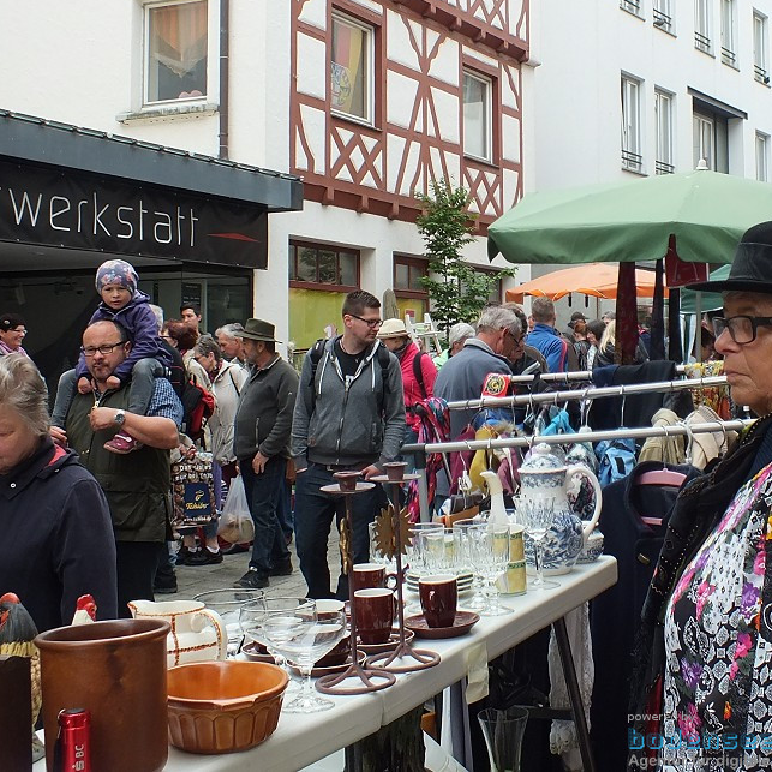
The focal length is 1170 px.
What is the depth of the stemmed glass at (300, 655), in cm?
281.6
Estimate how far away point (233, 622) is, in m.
2.83
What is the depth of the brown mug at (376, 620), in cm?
292.0
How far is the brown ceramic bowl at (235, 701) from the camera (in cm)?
228.3
